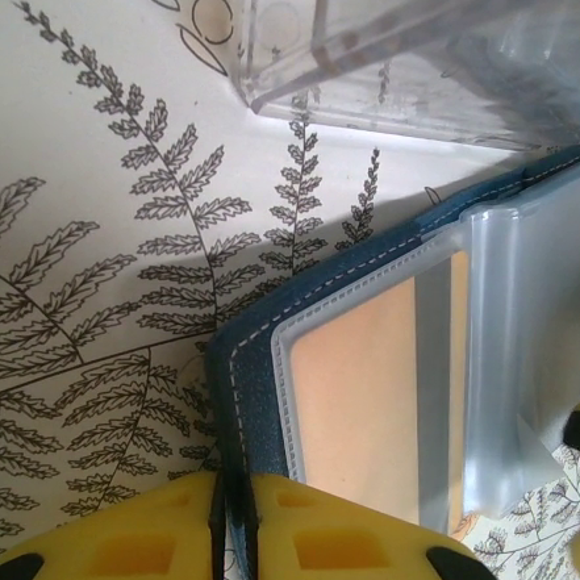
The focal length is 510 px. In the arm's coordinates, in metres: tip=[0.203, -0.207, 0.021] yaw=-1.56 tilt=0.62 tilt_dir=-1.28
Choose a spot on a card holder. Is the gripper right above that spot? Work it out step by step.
Card holder: pixel (241, 374)
Where the gripper would land: (207, 471)
Offset right in the image ≈ 0.002 m
Offset up in the image ≈ 0.023 m
Image right, in the arm's axes = (cos(yaw), sin(yaw)) = (cos(-1.56), sin(-1.56)) = (0.011, -1.000)
Image up, in the arm's axes = (-sin(yaw), cos(yaw)) = (1.000, 0.011)
Move = offset right · image right + offset up · image up = 0.002 · (0.011, -1.000) + 0.023 · (1.000, 0.011) = (0.023, -0.002) m
New position = tip + move = (0.203, -0.207) + (0.023, -0.002) = (0.226, -0.209) m
Distance to move = √(0.023² + (-0.002)²) = 0.023 m
Lined up (within 0.02 m)? 0.023 ≥ 0.02, so no
